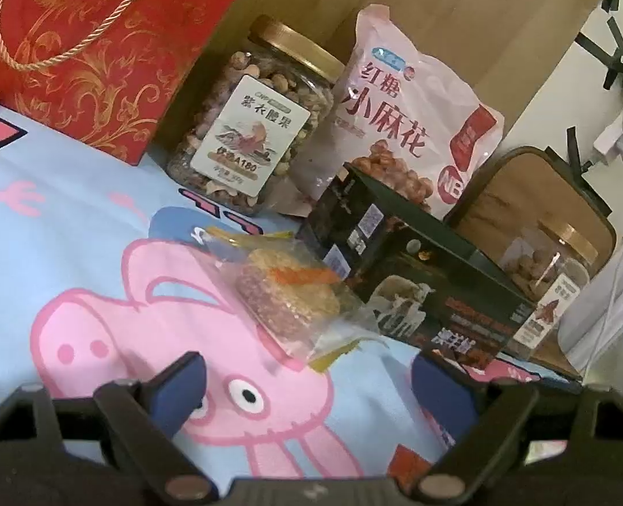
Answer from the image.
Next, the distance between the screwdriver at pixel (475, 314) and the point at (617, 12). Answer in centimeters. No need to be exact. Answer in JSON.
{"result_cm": null}
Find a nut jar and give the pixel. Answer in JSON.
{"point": [255, 122]}
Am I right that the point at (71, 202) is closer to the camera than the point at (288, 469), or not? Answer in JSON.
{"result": false}
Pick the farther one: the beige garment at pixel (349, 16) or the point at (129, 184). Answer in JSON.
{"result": null}
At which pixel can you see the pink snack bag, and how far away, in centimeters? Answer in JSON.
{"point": [411, 122], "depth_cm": 40}
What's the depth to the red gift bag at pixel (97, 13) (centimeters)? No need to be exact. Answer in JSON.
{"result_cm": 24}
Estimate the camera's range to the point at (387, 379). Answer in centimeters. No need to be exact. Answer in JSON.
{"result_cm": 27}
